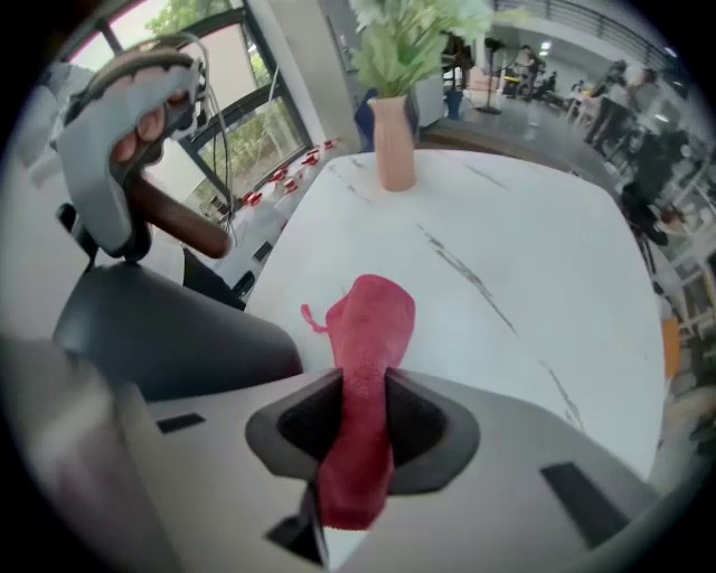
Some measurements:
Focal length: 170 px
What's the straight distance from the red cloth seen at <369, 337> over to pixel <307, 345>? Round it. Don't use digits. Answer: eleven centimetres
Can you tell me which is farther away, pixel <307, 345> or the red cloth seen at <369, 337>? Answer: pixel <307, 345>
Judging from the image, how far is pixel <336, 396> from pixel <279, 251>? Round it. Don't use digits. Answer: twenty-four centimetres
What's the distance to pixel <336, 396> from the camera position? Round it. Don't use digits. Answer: eight centimetres
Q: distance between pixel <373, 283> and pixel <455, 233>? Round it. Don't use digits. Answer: fifteen centimetres
